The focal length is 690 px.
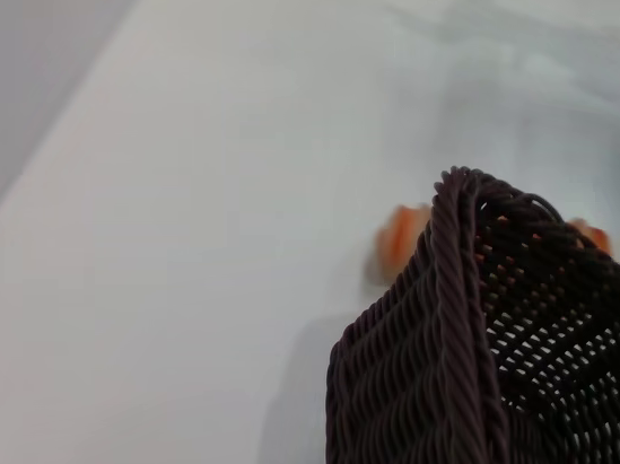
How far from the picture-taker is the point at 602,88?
0.546 m

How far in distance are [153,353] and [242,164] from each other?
0.142 metres

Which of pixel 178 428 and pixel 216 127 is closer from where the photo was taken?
pixel 178 428

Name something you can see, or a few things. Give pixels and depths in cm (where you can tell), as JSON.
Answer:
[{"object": "long bread", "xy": [404, 242]}, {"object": "white table", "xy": [177, 242], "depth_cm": 41.0}, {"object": "black basket", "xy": [481, 377]}]

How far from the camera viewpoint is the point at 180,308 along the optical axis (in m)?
0.385

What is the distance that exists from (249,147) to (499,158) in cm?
17.7

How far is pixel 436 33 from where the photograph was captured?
0.558 m

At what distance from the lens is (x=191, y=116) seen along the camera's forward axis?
470 mm

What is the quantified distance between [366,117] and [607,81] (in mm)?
208

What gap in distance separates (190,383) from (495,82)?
1.087 feet

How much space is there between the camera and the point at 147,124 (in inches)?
18.15

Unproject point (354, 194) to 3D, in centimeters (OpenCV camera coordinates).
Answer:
(2.9, -2.4, 44.6)

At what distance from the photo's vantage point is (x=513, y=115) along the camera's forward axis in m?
0.516

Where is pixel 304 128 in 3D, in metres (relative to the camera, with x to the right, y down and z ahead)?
(-0.004, -0.072, 0.475)

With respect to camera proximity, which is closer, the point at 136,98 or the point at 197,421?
the point at 197,421

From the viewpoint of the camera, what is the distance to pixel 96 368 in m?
0.360

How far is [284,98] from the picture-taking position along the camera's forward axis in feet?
1.605

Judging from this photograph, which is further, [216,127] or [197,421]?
[216,127]
